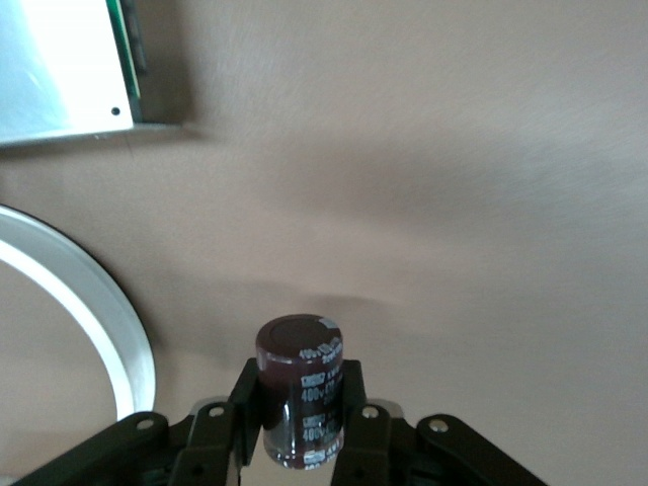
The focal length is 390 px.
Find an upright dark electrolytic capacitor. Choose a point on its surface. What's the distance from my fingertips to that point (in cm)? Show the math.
Where the fingertips would meet: at (302, 395), depth ≈ 16.4 cm
Upright dark electrolytic capacitor: at (300, 355), depth ≈ 12.5 cm
Forward = object depth − fingertip depth = 12.5 − 16.4 = -3.9 cm
Right of the fingertips ≈ 0.2 cm
Down from the fingertips ≈ -2.8 cm
Distance = √(forward² + right² + down²) = √((-3.9)² + 0.2² + (-2.8)²) = 4.8 cm
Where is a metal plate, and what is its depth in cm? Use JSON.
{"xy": [57, 66], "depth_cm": 11.7}
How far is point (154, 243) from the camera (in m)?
0.173
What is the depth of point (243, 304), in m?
0.181
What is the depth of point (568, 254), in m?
0.171
